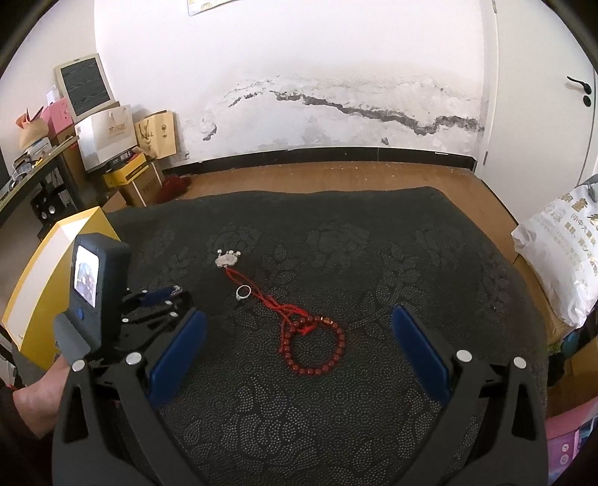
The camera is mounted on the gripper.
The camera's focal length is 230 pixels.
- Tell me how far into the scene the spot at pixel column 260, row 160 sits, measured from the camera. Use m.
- 1.550 m
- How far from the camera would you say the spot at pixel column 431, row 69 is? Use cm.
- 94.0 cm
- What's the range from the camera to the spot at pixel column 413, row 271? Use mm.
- 271 mm
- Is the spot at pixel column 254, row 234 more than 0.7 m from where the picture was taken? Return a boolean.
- False
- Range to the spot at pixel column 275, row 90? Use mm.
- 1197 mm
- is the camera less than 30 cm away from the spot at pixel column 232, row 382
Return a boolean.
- True
